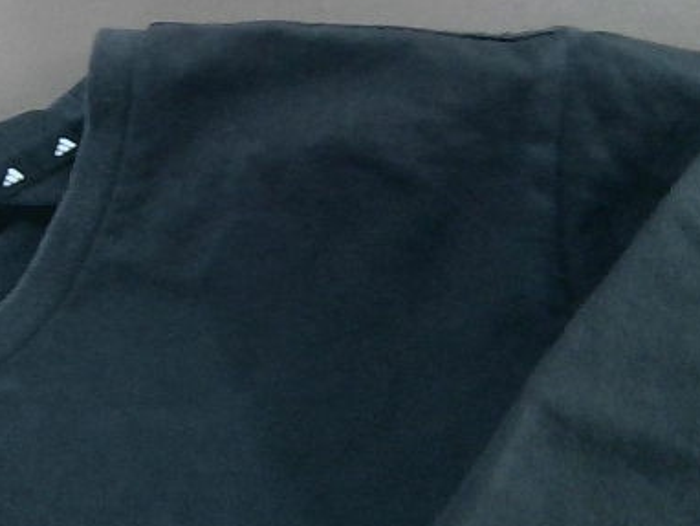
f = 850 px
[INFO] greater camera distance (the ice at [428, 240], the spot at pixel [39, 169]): no ice in view
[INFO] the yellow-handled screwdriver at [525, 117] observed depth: can't see any yellow-handled screwdriver
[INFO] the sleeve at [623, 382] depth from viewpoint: 21.2 centimeters
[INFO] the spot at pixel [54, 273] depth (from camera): 26.2 centimeters
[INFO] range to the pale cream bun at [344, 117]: not in the image
